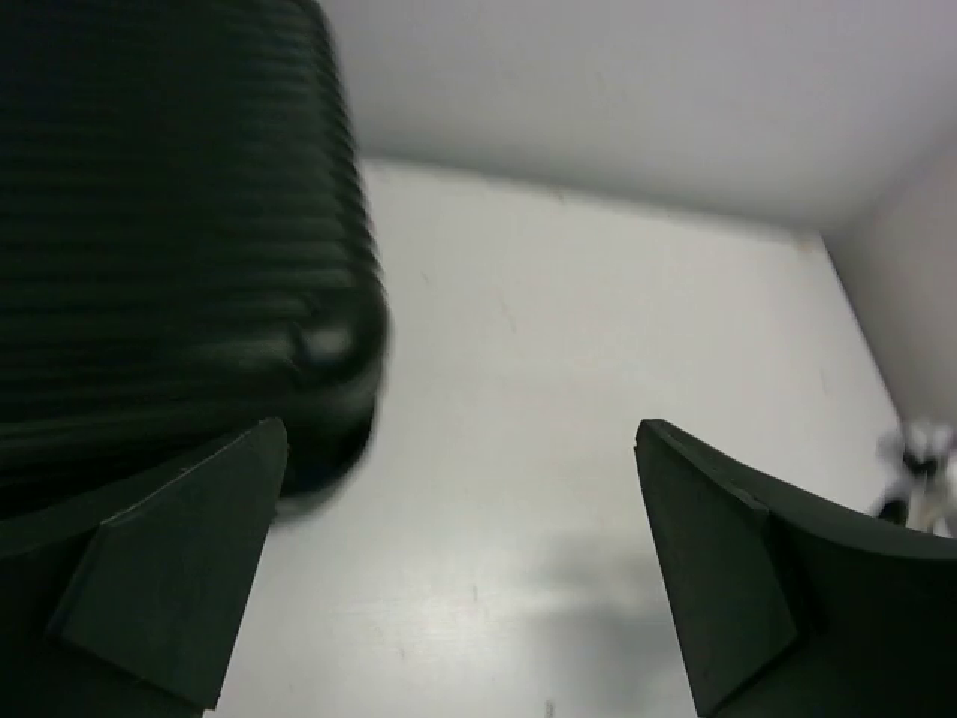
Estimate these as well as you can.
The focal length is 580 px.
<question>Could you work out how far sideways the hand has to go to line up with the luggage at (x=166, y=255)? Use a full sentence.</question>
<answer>I need to move sideways to line up with the luggage at (x=166, y=255), and the move is 16.8 centimetres to the left.</answer>
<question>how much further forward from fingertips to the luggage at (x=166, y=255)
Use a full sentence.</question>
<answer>Measured along the approach axis, the fingertips are short of the luggage at (x=166, y=255) by 17.3 centimetres.</answer>
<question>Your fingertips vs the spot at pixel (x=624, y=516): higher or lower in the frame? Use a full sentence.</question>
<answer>The fingertips are higher in the frame.</answer>
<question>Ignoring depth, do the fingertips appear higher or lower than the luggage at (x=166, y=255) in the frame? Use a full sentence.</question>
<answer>The fingertips are lower in the frame.</answer>
